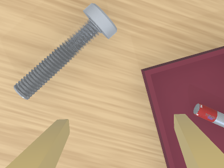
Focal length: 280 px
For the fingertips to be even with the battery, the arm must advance 139 millimeters.
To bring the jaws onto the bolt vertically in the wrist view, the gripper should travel 23 millimeters up.
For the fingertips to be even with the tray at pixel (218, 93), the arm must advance 158 millimeters.
